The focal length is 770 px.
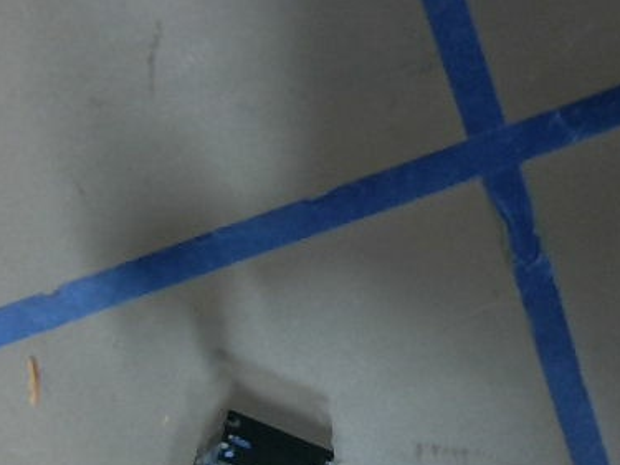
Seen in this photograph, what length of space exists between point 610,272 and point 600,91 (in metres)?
0.047

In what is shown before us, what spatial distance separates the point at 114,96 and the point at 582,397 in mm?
146

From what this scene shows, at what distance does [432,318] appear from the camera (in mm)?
202

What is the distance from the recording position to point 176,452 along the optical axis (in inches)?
8.36

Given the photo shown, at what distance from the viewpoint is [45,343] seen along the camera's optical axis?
0.205 m

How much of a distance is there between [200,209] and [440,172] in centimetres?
6.1

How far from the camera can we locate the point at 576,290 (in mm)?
199

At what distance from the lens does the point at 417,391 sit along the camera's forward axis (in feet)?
0.679

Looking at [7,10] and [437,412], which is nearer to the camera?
[7,10]

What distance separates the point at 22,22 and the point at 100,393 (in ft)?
0.316

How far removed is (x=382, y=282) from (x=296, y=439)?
0.050 m

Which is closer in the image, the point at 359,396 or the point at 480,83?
the point at 480,83

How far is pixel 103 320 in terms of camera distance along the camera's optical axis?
0.204m

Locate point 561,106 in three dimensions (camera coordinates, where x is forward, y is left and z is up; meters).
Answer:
(0.189, -0.062, 0.031)

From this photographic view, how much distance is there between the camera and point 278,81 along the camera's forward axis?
189mm

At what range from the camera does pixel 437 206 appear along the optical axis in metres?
0.195

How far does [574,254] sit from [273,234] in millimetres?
78

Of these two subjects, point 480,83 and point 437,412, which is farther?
point 437,412

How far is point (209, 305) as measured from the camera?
202 mm

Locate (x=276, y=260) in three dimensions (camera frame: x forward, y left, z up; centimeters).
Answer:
(19.9, 0.9, -0.7)

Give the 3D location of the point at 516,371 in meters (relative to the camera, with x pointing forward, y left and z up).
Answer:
(0.205, -0.056, -0.038)
